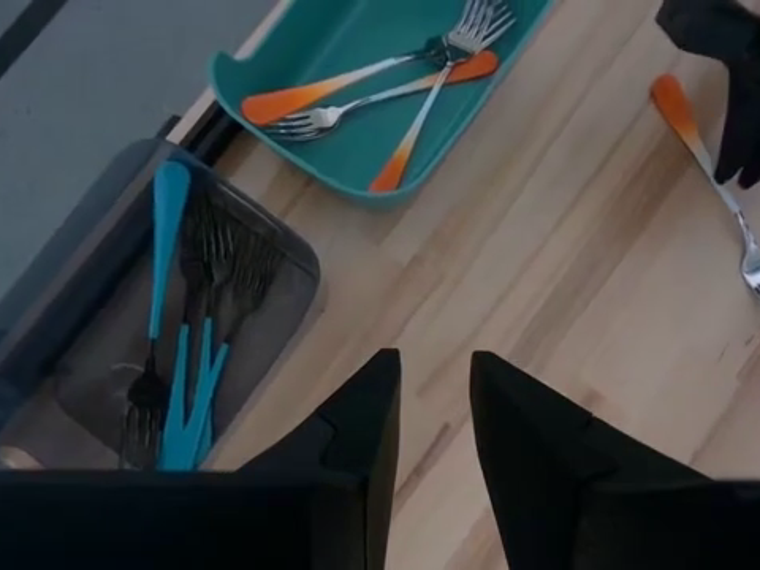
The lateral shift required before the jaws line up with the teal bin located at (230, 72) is 113 mm left.
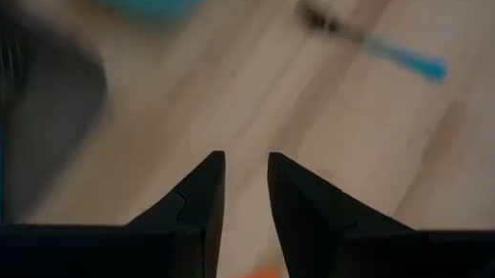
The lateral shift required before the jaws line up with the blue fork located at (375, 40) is 136 mm right.
